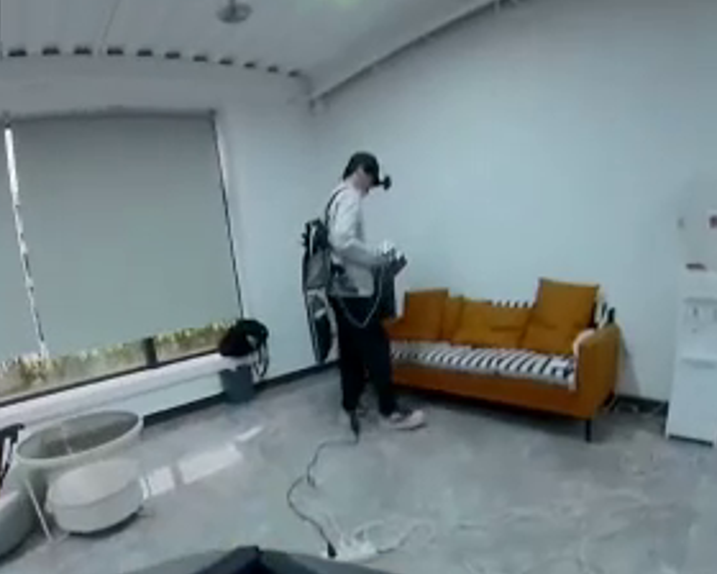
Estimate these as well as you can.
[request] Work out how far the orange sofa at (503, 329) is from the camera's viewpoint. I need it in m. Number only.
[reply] 2.699
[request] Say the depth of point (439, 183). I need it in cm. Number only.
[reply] 317.3
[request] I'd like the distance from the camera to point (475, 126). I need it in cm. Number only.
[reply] 290.3
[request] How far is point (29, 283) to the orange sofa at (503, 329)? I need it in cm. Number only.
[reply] 344.5
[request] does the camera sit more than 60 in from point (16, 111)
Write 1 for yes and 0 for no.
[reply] 1
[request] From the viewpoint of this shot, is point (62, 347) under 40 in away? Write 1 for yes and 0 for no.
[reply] 0
